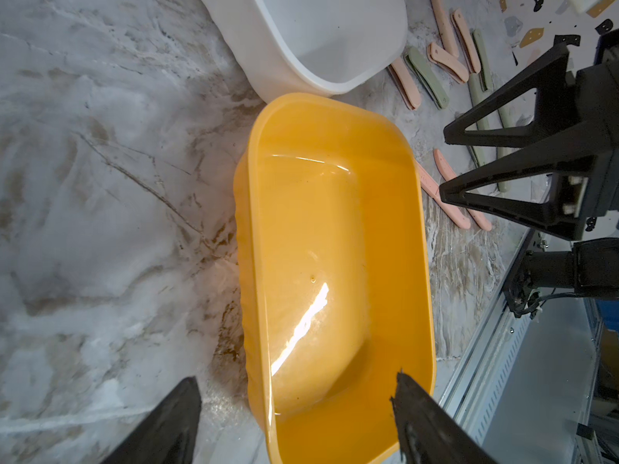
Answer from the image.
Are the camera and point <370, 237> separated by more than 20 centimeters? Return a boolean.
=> true
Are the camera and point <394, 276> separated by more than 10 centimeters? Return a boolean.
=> true
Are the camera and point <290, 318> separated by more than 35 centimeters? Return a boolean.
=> false
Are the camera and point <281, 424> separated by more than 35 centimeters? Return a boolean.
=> false
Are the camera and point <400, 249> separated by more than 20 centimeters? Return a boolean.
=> true
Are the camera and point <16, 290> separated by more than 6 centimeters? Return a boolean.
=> true
